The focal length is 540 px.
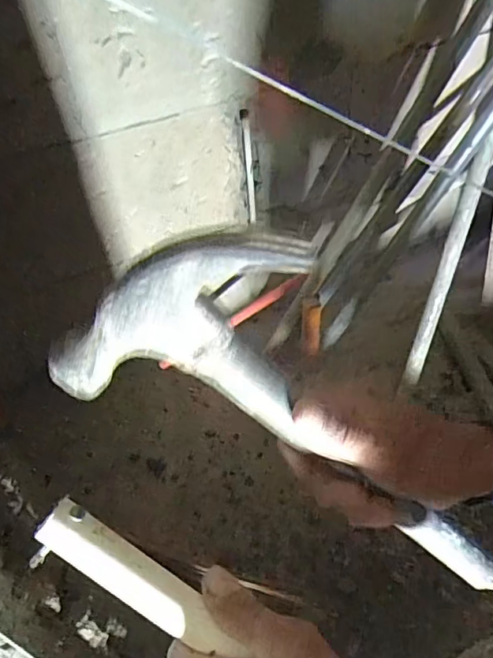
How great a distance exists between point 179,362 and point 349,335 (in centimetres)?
166.5

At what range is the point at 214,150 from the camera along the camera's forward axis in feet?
5.040

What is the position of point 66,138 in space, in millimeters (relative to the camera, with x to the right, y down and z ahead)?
(-452, -478, 1365)

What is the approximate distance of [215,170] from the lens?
1589 millimetres

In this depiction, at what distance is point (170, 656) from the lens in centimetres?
30.0

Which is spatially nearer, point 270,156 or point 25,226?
point 25,226

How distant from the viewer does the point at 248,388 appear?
264 millimetres

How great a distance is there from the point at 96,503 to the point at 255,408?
129.1 centimetres

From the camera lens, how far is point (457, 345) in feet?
5.626

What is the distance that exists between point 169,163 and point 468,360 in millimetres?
1096

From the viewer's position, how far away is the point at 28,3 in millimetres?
1159

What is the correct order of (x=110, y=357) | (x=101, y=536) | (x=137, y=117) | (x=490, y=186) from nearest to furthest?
(x=110, y=357) → (x=101, y=536) → (x=137, y=117) → (x=490, y=186)

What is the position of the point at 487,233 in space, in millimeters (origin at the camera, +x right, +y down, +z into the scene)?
(725, -287, 1623)

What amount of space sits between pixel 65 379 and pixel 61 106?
1.265m

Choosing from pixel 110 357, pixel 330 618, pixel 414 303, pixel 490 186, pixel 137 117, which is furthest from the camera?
pixel 414 303

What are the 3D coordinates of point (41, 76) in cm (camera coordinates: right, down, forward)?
(-47.5, -58.3, 126.2)

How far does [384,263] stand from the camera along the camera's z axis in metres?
1.688

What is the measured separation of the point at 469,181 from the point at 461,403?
708 millimetres

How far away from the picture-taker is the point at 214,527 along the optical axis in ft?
4.524

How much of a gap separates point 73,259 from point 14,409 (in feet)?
1.654

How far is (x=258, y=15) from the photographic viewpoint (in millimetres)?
1410

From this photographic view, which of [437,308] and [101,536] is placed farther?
[437,308]

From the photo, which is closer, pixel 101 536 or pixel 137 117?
pixel 101 536
